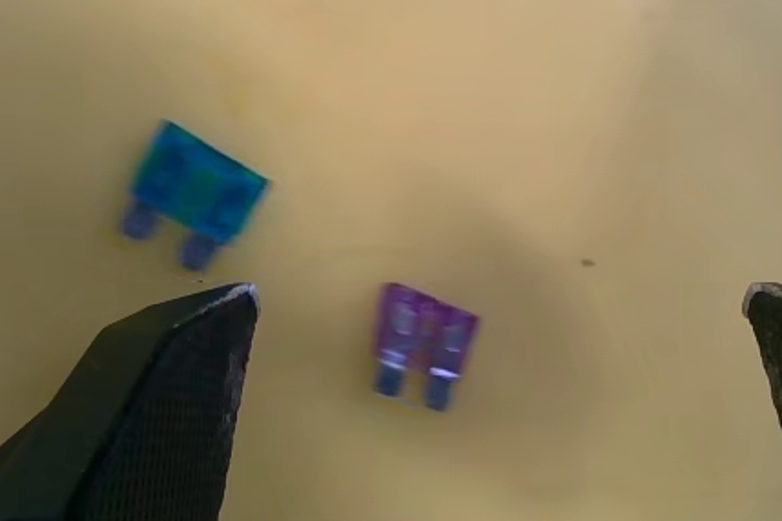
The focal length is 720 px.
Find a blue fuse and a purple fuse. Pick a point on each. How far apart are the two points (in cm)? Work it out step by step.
Blue fuse: at (194, 190), depth ≈ 10.5 cm
Purple fuse: at (427, 341), depth ≈ 12.2 cm
Offset in the image plane ≈ 4.2 cm
Depth offset = 12.2 − 10.5 = 1.7 cm
Distance = √(offset in the image plane² + depth offset²) = √(4.2² + 1.7²) = 4.5 cm
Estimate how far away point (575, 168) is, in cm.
15.8
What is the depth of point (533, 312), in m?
0.138
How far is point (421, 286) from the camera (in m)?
0.128
